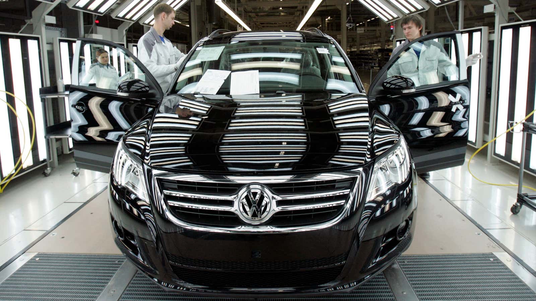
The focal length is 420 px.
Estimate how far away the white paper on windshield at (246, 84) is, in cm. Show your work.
Endpoints: (230, 83), (259, 83)
True span ≈ 17.7 cm
Span in pixels = 259 − 230 = 29 px
Depth = focal length × true span ÷ span in pixels = 420 × 17.7 ÷ 29 = 256.3 cm
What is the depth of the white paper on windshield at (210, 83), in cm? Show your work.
Endpoints: (194, 92), (230, 71)
True span ≈ 25.9 cm
Span in pixels = √((230 − 194)² + (92 − 71)²) = 42 px
Depth = focal length × true span ÷ span in pixels = 420 × 25.9 ÷ 42 = 259.0 cm
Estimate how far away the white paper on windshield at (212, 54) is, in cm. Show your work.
Endpoints: (196, 59), (224, 46)
True span ≈ 21.2 cm
Span in pixels = √((224 − 196)² + (59 − 46)²) = 31 px
Depth = focal length × true span ÷ span in pixels = 420 × 21.2 ÷ 31 = 287.2 cm
